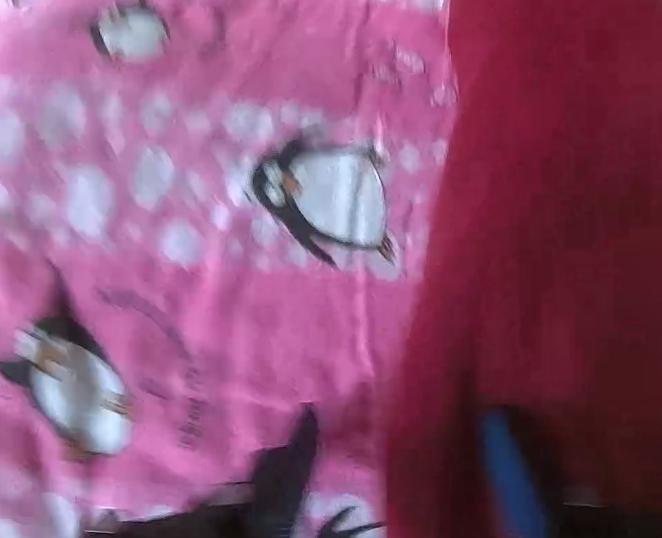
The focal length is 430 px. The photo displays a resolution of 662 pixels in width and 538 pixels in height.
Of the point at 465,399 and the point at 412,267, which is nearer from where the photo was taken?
the point at 465,399

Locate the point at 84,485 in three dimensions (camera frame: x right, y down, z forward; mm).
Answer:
(-79, 62, 102)

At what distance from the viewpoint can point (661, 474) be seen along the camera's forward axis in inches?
4.20

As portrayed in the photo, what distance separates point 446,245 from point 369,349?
1.77 inches

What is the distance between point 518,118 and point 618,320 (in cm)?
7.1

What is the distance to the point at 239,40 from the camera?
15.4cm

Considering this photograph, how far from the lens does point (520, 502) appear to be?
7.6cm

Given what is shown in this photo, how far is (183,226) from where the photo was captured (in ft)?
0.434

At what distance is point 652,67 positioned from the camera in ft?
0.374

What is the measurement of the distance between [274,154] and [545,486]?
13.1cm

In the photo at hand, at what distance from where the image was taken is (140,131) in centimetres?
13.5

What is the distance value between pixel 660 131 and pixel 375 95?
11.2cm

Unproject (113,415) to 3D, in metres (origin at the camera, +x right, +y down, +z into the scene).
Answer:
(-0.068, 0.041, 0.112)

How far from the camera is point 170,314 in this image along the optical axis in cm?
12.5

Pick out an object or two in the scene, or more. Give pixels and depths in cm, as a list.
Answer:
- dark red garment (603, 223): 11.4 cm
- pink penguin blanket (134, 209): 12.9 cm

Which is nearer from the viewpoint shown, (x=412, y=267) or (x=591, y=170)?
(x=591, y=170)

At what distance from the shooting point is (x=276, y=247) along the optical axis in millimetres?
138
